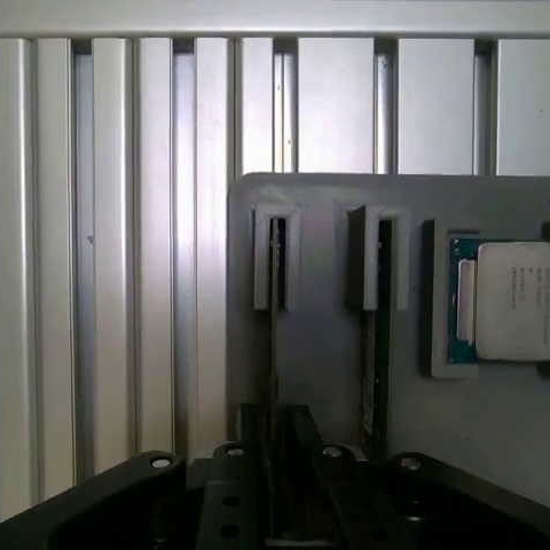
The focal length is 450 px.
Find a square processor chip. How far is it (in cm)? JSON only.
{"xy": [521, 300], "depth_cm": 15.8}
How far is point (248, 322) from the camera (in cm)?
17.4
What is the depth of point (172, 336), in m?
0.181
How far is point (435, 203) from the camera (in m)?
0.171
